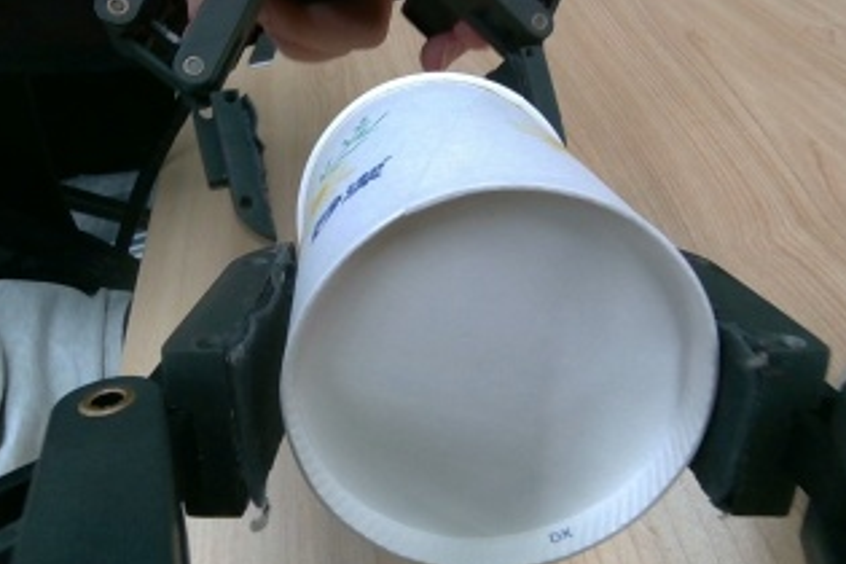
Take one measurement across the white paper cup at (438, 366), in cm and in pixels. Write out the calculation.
True size: about 5.1 cm
Endpoints: (317, 491), (610, 192)
Size in the image = sqrt((610 - 317)^2 + (491 - 192)^2) = 419 px
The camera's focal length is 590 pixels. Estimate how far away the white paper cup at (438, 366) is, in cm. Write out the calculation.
Depth = focal length * true size / size in the image = 590 * 5.1 / 419 = 7.2 cm
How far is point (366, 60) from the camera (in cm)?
42.0
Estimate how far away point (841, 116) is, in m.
0.284
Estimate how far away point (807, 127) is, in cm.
28.5
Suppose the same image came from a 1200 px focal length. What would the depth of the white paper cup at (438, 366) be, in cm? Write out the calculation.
Depth = focal length * true size / size in the image = 1200 * 5.1 / 419 = 14.6 cm
